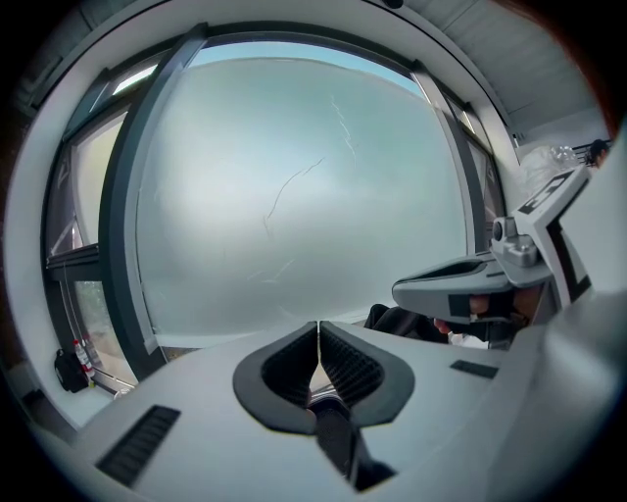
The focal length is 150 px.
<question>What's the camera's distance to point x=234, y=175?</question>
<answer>0.391m from the camera.</answer>
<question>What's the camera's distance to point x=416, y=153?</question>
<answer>0.570m from the camera.</answer>
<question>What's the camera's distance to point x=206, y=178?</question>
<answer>0.369m from the camera.</answer>
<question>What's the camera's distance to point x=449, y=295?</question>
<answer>0.080m from the camera.</answer>
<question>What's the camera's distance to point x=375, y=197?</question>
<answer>0.507m from the camera.</answer>
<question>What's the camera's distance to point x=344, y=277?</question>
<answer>0.479m from the camera.</answer>
